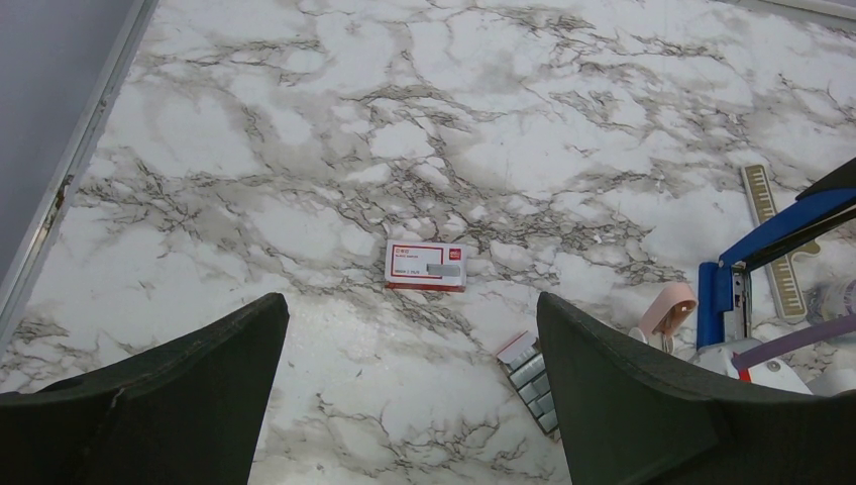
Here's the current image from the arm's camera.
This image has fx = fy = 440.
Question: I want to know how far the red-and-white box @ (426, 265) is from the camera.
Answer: That's 36.4 cm.

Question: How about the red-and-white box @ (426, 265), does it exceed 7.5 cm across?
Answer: No.

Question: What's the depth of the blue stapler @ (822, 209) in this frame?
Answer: Looks like 29.3 cm.

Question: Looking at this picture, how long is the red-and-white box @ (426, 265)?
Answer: It comes to about 6.5 cm.

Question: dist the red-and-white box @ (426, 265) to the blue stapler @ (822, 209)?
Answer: Roughly 28.1 cm in a straight line.

